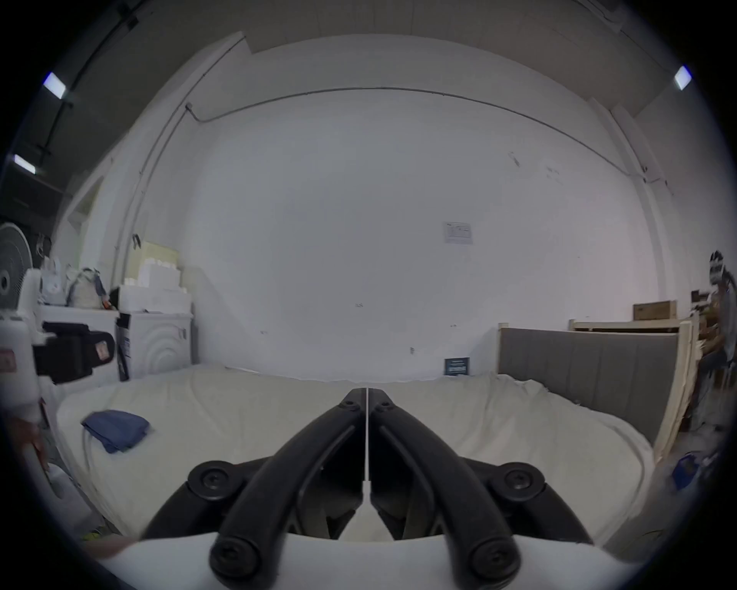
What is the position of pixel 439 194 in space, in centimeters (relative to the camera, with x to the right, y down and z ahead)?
(52.0, -74.6, 144.3)

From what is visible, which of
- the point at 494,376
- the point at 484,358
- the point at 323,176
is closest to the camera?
the point at 494,376

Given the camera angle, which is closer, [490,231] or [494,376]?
[494,376]

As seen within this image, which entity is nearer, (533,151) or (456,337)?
(456,337)

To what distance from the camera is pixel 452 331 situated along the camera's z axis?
4.401 feet

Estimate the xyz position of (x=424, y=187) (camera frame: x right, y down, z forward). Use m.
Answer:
(0.410, -0.794, 1.449)

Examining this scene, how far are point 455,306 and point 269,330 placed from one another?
48.97 inches

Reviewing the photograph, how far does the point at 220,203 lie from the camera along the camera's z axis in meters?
1.466

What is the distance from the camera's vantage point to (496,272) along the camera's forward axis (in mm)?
1380

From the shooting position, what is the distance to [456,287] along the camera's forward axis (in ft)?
4.501

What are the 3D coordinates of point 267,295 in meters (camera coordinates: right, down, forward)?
(-0.687, 0.000, 1.379)

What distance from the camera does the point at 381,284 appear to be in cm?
137.8

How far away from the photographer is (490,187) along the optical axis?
1.451 m

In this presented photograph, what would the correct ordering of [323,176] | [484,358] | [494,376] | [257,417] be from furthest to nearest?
[323,176], [484,358], [494,376], [257,417]

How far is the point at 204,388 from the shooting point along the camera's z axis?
2.552 feet

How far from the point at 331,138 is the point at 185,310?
5.824 feet

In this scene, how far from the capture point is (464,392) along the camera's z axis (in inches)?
36.61

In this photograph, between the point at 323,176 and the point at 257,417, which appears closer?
the point at 257,417

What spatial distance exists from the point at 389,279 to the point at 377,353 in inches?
18.65

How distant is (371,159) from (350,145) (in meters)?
0.239

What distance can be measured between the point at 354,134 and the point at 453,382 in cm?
197.4

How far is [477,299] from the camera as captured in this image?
136.2 centimetres

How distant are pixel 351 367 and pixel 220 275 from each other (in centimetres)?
117.4
